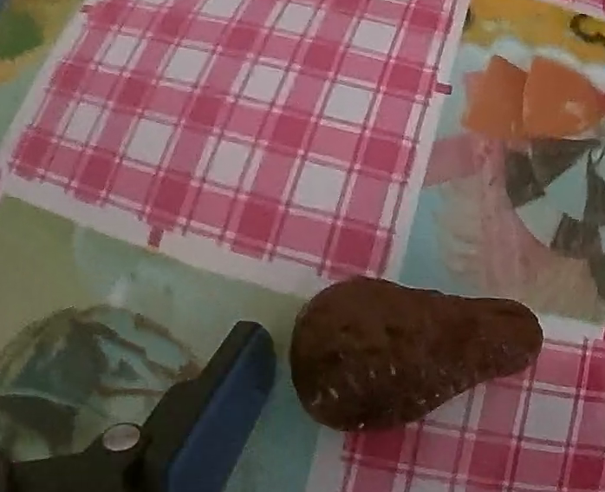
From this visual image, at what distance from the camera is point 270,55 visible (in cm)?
15.6

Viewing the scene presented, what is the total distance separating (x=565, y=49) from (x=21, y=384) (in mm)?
198

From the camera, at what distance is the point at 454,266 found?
0.13m

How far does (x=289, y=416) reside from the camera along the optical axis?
0.12m

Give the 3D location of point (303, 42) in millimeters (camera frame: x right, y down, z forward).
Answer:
(-1, -62, 157)

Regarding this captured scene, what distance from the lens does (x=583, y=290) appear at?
4.94 inches

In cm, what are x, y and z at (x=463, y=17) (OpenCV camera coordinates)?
(5.1, -7.6, 15.9)

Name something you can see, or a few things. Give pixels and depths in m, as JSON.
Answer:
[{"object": "dark brown avocado-like fruit", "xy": [412, 354], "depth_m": 0.098}, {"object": "checked tablecloth", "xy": [230, 59], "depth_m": 0.156}]

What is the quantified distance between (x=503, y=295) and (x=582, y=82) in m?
0.08

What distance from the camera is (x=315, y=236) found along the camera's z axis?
13.7 centimetres

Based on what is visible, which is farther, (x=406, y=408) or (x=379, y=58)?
(x=379, y=58)

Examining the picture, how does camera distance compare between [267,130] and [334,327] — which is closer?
[334,327]

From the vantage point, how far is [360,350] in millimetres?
98

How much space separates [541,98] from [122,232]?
0.423 ft

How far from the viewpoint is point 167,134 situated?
5.89 inches

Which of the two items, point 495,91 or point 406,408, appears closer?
point 406,408

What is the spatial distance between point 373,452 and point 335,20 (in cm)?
12.7

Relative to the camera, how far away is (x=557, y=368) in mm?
121
